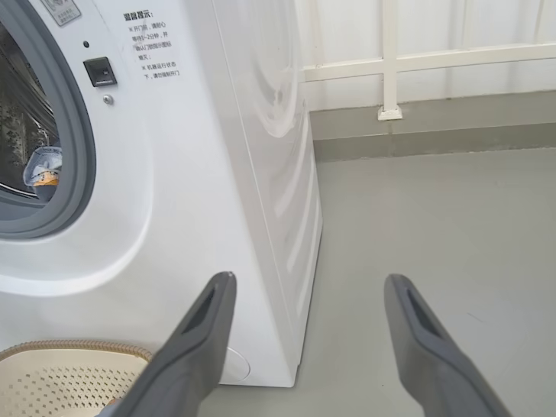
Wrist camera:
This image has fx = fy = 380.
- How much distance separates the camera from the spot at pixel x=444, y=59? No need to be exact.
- About 1005 mm
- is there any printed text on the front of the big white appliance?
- yes, some dark printed characters
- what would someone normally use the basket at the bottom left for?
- it's normally used to hold or carry things like laundry.
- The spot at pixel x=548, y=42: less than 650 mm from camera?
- No
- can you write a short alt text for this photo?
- a gripper reaches toward the floor beside a white front-loading washing machine with its door open.
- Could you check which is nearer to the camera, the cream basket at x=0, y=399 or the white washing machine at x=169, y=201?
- The white washing machine
